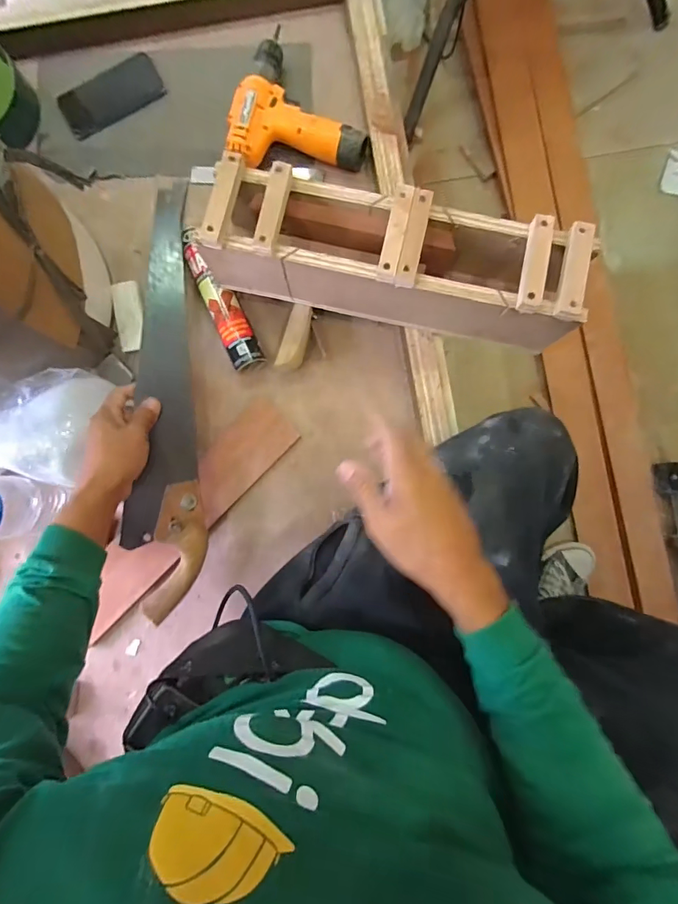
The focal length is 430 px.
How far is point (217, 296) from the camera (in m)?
0.595
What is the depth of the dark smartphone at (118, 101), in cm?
65.0
